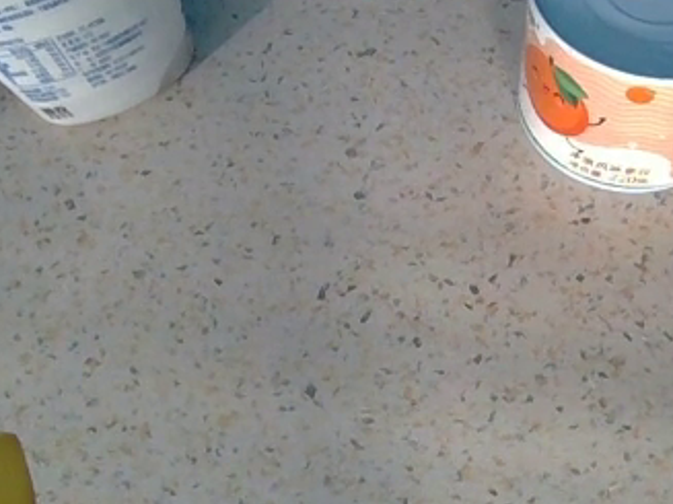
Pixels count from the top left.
depth reading for point 301,256 (m)	0.265
distance from camera to point 671,309 (m)	0.239
point 390,270 z-depth (m)	0.258
point 470,54 depth (from camera) (m)	0.289
sensor-to-point 457,221 distance (m)	0.262
camera depth of point 534,229 (m)	0.257
